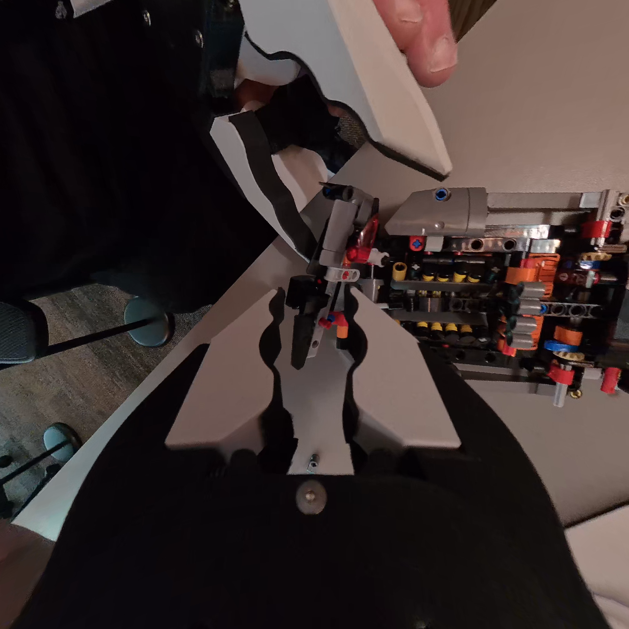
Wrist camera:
**Estimate the distance that separates the point at column 146, row 97 and the point at column 304, row 157. (Unit: mm)**
162 millimeters

**Estimate the distance that separates the point at column 509, row 298 and the point at column 234, row 493. (Unit: mm)**
148 millimeters

**Estimate the distance that separates the point at column 569, row 421 and the point at column 59, row 384. (Unit: mm)**
1952 millimeters

**Could you estimate how far the point at column 569, row 421 is from the camera? (Unit: mm)**
179 millimeters

**Need depth of the point at column 59, row 384 from the camera. (Unit: mm)**
1382 millimeters

**Under 300 millimeters from the camera, the point at column 304, row 157?**
Yes

**What's the z-distance of the point at column 509, row 298 from the camera? (Unit: mm)**
134 millimeters

